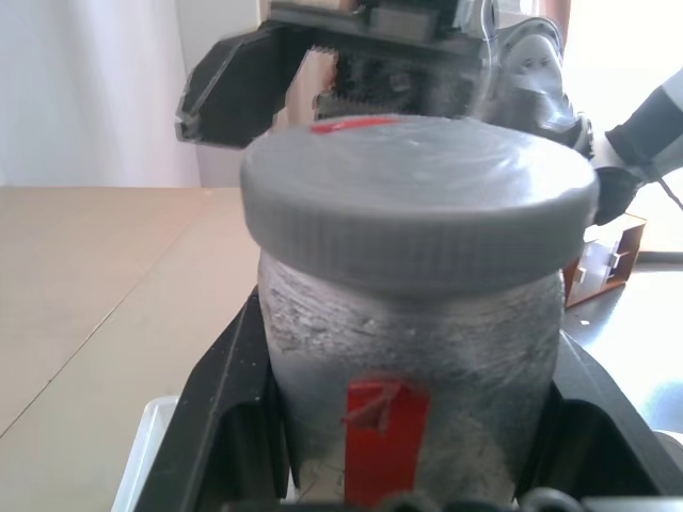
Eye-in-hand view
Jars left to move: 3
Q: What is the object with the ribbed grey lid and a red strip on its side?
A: A jar with a screw-on lid.
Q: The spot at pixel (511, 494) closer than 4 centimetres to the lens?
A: no
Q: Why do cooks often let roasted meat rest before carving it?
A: Resting helps the meat hold on to its juices when it is cut.
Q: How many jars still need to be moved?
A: There are 3 jars left to move.
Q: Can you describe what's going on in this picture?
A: A cloudy jar with a grey lid sits very close to the camera, with black gripper parts on either side of it. Behind it are a pale tabletop, a white curtain or wall, and another piece of dark robotic equipment. Bright light comes in from the right, where a small brown cabinet-like object can also be seen.
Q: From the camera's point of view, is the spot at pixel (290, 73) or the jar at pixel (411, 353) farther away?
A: the spot at pixel (290, 73)
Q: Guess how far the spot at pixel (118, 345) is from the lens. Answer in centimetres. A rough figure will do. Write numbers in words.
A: thirty-six centimetres
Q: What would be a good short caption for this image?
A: A lidded jar up close at a robot's gripper
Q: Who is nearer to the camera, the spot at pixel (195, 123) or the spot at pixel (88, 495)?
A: the spot at pixel (195, 123)
